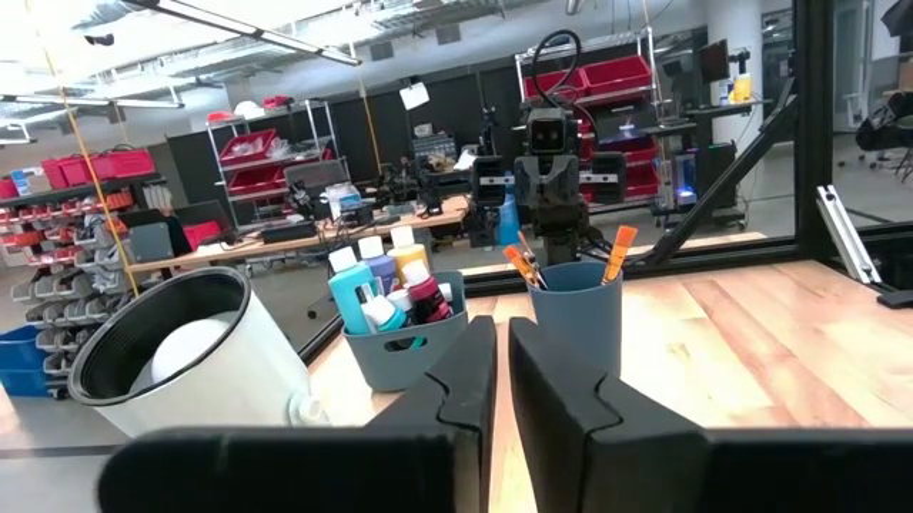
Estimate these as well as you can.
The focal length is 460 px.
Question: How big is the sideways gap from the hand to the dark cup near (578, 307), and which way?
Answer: Right: 3 in

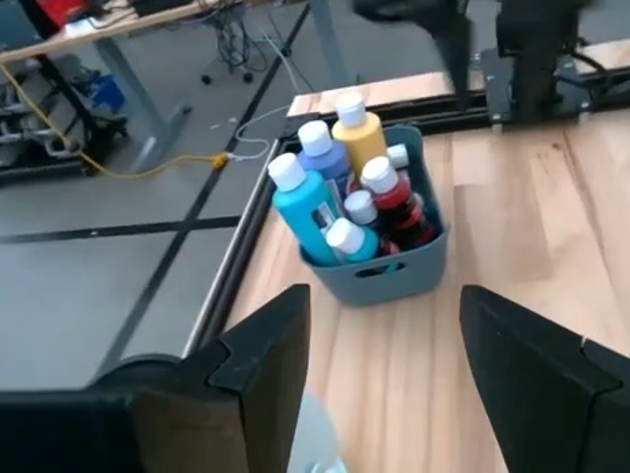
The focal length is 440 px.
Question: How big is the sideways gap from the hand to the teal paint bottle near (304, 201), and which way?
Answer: Left: 2 in

